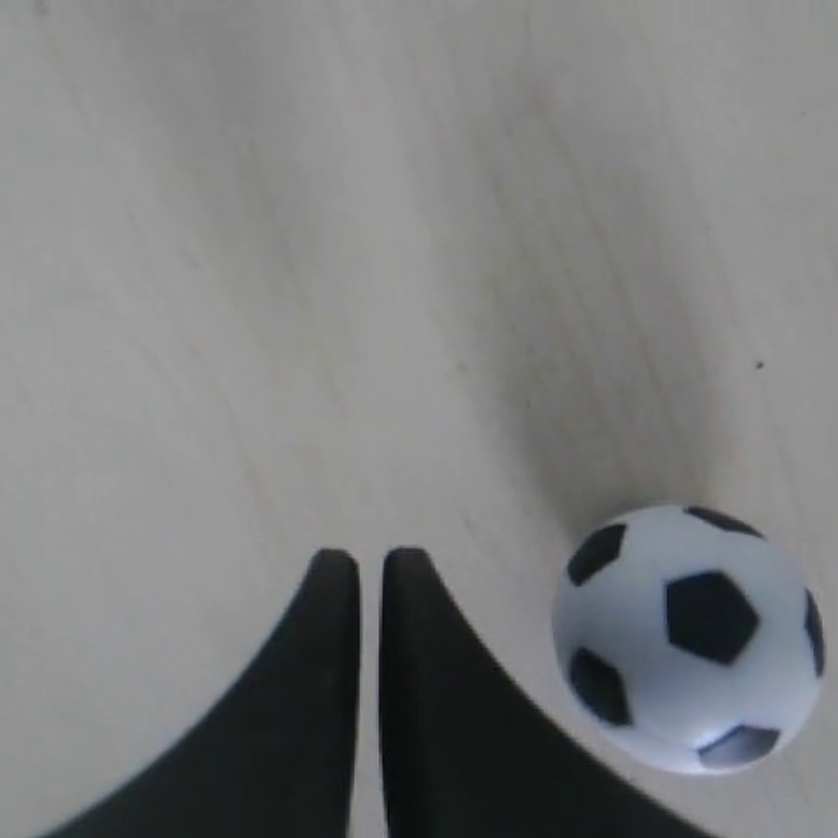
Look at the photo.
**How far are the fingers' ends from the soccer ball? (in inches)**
I estimate 1.6 inches.

